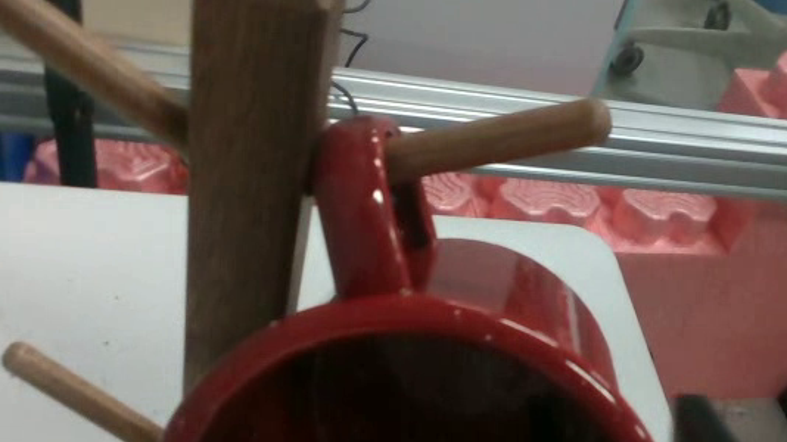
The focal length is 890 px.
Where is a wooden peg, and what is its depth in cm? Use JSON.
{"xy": [507, 137], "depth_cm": 17.3}
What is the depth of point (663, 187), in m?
0.872
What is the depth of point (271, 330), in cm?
15.7
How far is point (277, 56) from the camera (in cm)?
15.2
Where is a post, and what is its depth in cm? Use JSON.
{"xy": [251, 148], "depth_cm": 16.6}
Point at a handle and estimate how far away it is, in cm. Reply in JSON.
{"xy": [361, 214], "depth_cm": 16.5}
